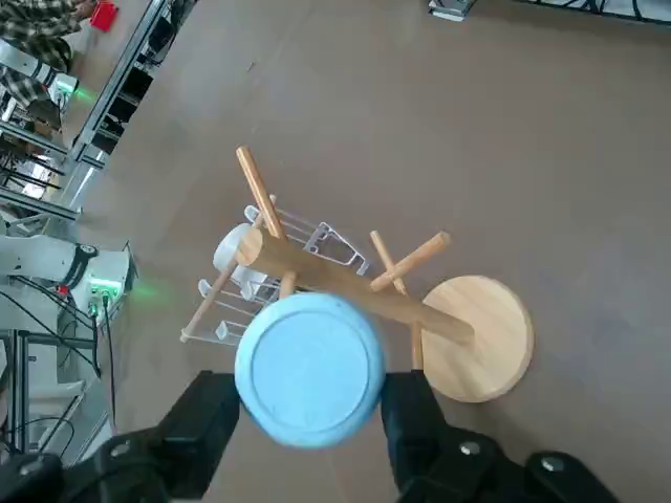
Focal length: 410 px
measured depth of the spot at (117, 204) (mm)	1423
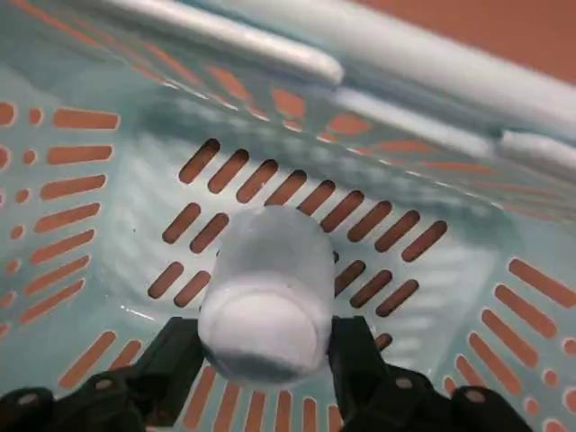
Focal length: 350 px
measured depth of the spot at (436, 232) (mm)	212
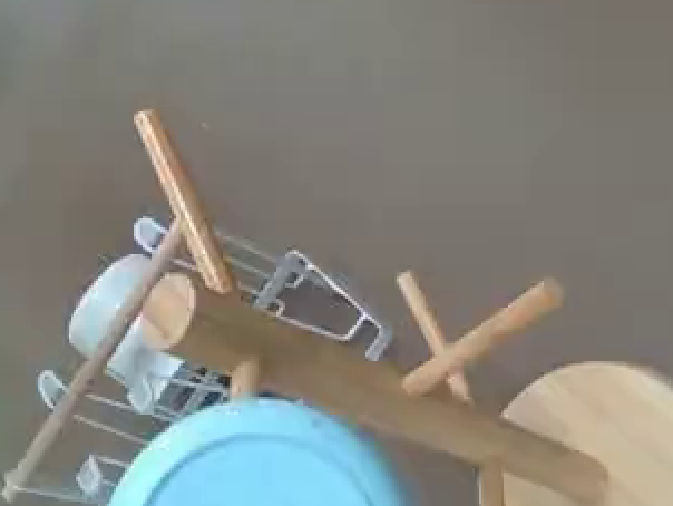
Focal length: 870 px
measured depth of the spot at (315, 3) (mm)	836
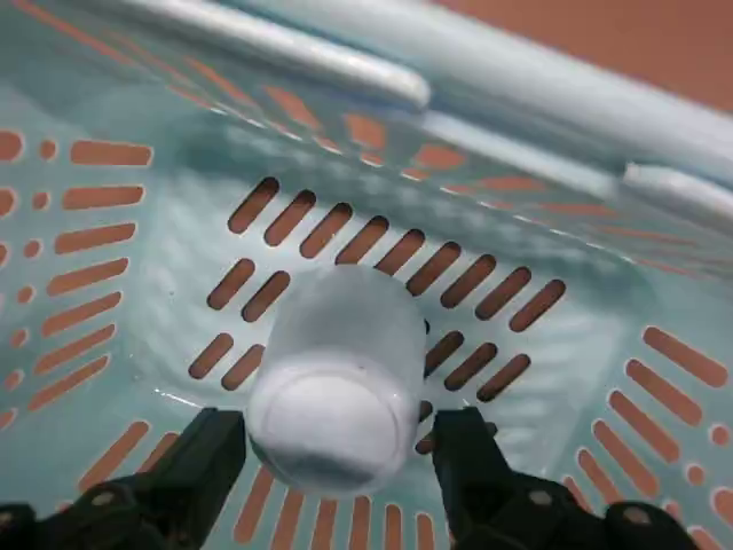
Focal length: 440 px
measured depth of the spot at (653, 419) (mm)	182
